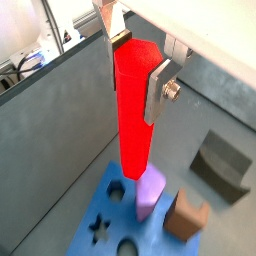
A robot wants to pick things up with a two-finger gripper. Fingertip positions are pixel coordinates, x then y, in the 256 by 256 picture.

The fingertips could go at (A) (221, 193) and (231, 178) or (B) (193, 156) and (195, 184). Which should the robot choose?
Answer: A

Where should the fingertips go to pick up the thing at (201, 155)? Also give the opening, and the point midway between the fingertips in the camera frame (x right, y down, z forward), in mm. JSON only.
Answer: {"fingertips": [[217, 196], [223, 174]], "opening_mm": 52, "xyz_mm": [237, 104, 384]}

